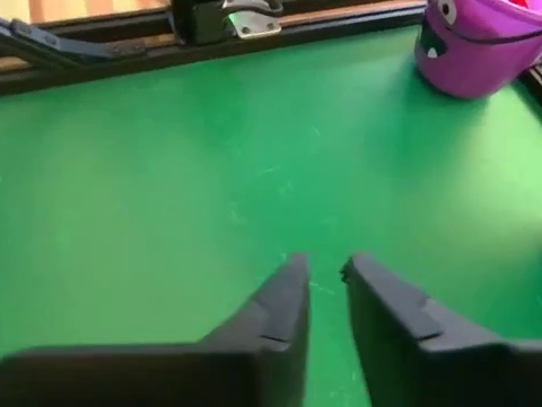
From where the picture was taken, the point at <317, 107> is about 395 mm away.
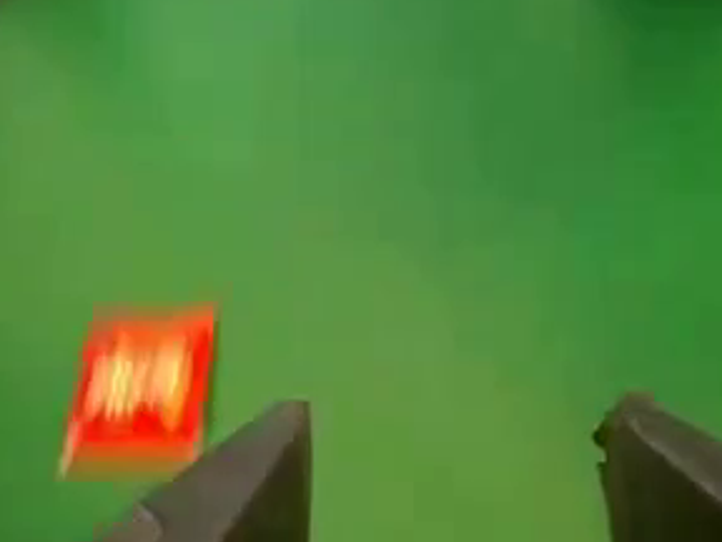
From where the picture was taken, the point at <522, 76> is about 393 mm away.
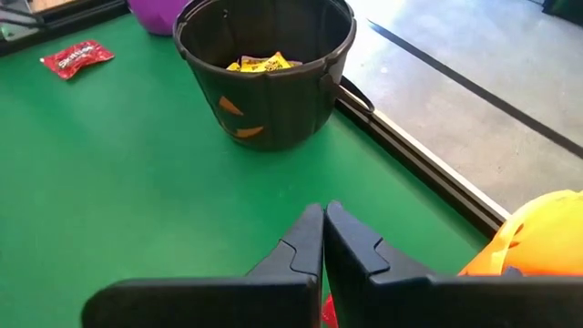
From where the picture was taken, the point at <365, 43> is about 1894 mm away.
